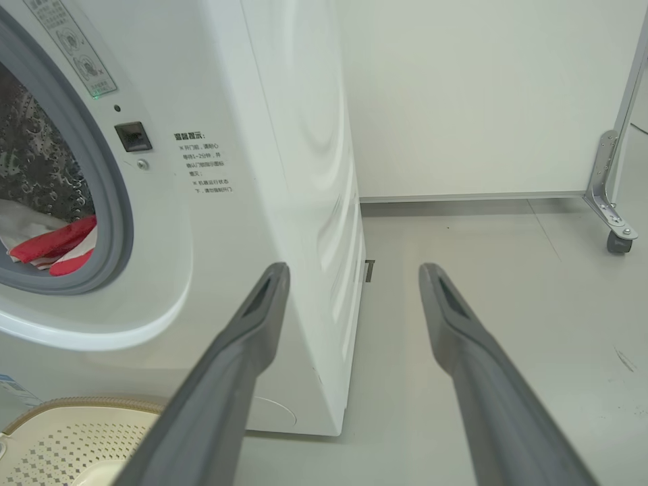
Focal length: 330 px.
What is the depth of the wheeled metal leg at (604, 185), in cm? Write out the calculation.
Actual span: about 25.6 cm
Edge pixels: (597, 147), (617, 253)
Apparent span = sqrt((617 - 597)^2 + (253 - 147)^2) = 108 px
Distance from the camera = focal length * actual span / apparent span = 330 * 25.6 / 108 = 78.2 cm
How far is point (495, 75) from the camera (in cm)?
71.0
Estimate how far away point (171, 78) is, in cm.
20.5
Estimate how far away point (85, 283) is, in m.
0.364
